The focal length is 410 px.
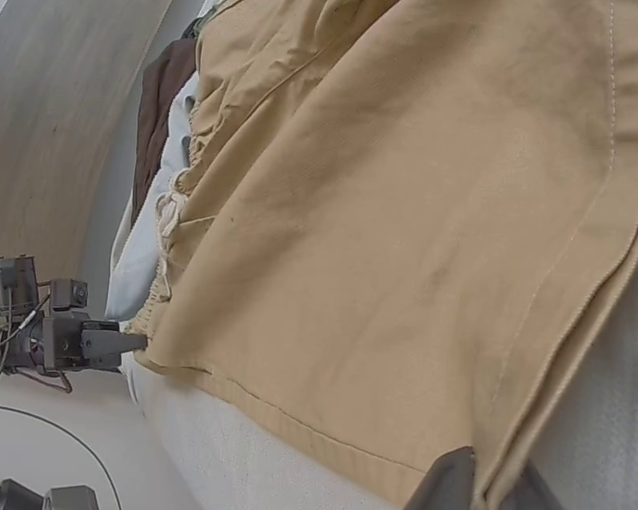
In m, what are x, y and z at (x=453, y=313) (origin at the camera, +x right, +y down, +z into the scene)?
(0.042, 0.019, 0.128)

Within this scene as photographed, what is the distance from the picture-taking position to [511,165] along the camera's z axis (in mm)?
119

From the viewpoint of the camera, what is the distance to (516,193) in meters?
0.116

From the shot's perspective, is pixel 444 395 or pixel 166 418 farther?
pixel 166 418

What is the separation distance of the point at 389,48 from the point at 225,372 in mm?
213

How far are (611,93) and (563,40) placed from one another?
0.096 ft

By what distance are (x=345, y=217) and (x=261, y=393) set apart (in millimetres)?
109

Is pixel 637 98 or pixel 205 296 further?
pixel 205 296

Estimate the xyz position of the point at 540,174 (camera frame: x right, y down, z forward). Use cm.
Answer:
(6.4, -2.4, 10.9)

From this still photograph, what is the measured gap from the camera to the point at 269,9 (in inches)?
12.95

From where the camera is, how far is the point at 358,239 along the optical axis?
0.180 metres

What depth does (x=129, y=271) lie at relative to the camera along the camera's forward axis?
0.502 metres

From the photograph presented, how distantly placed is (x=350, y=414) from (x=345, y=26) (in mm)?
198

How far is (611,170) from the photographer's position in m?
0.087

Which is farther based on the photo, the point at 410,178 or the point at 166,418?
the point at 166,418

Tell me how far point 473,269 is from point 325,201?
0.311 ft

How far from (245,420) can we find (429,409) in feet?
0.559

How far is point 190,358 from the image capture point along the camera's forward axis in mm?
310

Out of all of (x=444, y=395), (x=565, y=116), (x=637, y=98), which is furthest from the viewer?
(x=444, y=395)

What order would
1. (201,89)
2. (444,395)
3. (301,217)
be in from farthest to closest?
(201,89), (301,217), (444,395)

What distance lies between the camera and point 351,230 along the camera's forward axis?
18.5 centimetres

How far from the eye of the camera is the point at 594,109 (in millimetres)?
94

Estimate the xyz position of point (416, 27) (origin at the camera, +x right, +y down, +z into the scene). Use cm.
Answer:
(3.4, -9.3, 15.3)
